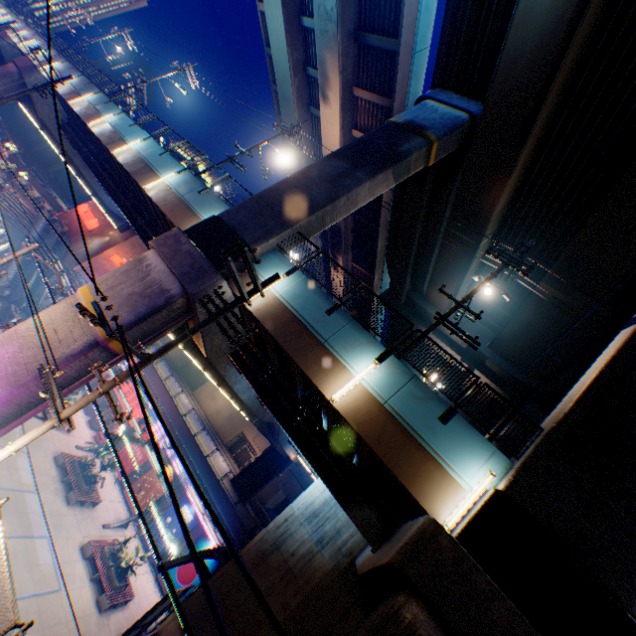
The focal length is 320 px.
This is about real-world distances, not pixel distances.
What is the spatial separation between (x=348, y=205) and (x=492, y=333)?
717 inches

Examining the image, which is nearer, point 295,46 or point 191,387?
point 295,46

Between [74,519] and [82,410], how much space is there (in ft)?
42.6

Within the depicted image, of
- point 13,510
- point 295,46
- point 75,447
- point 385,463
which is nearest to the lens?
point 385,463

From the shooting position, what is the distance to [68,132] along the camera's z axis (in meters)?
29.1

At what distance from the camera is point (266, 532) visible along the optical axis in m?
15.4

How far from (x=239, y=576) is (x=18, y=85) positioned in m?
40.5

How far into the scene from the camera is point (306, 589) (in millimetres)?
14078

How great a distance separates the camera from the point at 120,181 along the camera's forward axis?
23.1 meters

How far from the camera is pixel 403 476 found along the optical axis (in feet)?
27.5

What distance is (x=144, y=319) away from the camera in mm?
11242

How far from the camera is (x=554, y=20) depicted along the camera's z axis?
1192 cm

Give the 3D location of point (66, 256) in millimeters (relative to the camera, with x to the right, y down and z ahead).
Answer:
(-31143, -7555, 39312)

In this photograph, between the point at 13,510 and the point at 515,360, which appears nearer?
the point at 13,510

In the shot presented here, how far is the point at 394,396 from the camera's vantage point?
31.3 feet

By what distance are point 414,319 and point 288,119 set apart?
2040 centimetres

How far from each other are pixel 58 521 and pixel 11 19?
2339 inches

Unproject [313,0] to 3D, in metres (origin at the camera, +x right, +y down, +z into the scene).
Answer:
(-0.26, -18.17, 18.20)

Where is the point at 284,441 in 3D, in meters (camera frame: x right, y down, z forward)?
(-2.99, 11.11, 28.56)

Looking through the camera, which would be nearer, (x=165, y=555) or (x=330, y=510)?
(x=330, y=510)

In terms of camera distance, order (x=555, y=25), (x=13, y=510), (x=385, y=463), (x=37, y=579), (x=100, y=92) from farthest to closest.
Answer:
1. (x=100, y=92)
2. (x=13, y=510)
3. (x=37, y=579)
4. (x=555, y=25)
5. (x=385, y=463)

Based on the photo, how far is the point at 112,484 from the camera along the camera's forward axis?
27438 millimetres

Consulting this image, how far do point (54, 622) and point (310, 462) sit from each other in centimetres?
1600
